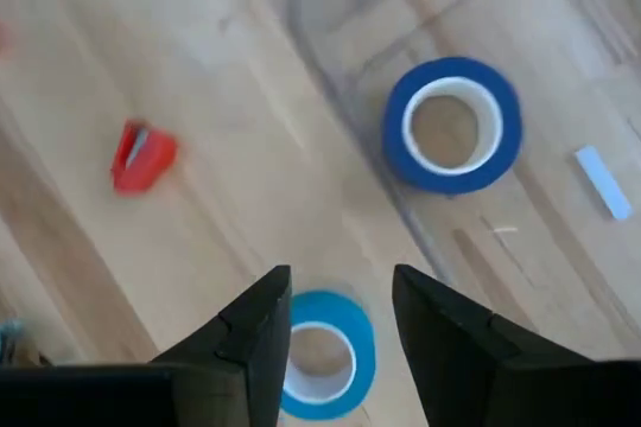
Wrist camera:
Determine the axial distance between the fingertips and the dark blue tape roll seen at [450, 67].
The dark blue tape roll seen at [450, 67] is 0.088 meters ahead.
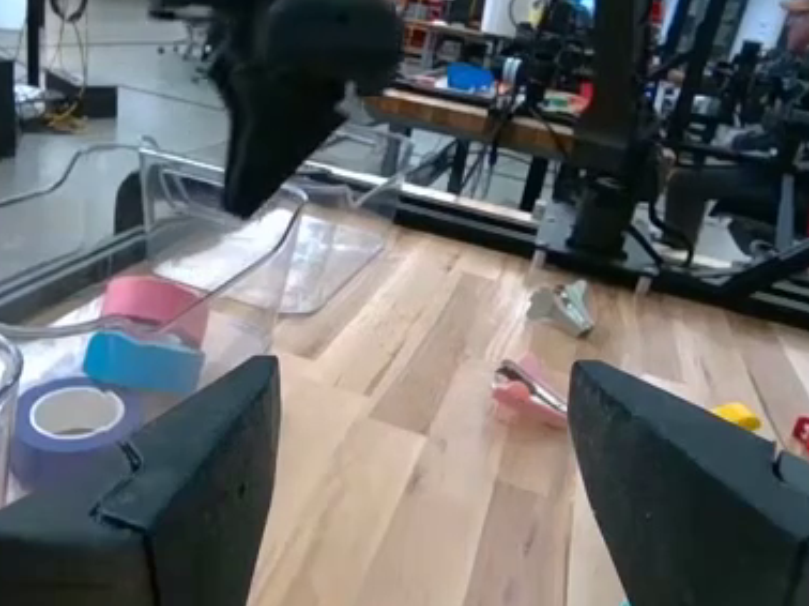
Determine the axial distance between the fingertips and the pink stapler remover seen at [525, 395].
The pink stapler remover seen at [525, 395] is 0.314 meters ahead.
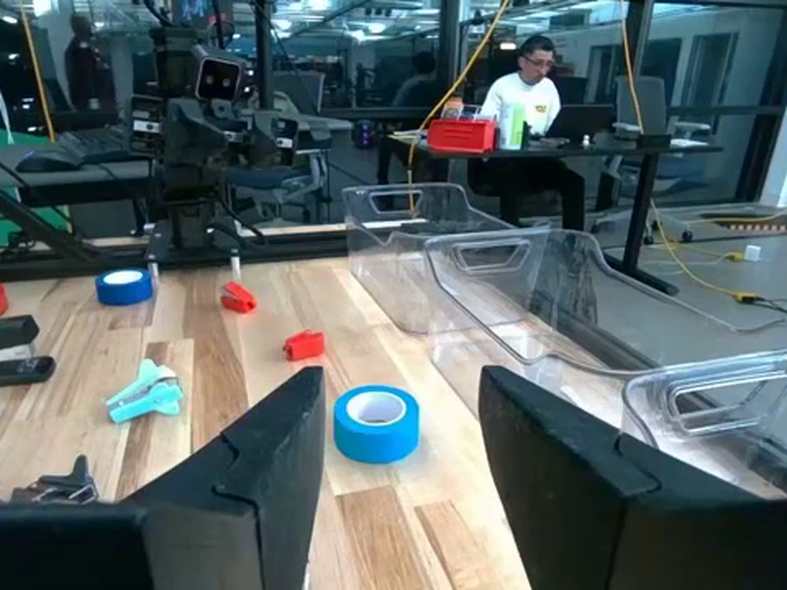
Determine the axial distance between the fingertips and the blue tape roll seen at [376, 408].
The blue tape roll seen at [376, 408] is 0.236 meters ahead.
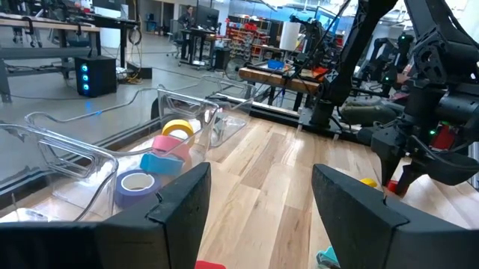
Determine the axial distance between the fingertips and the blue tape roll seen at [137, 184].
The blue tape roll seen at [137, 184] is 0.192 meters ahead.
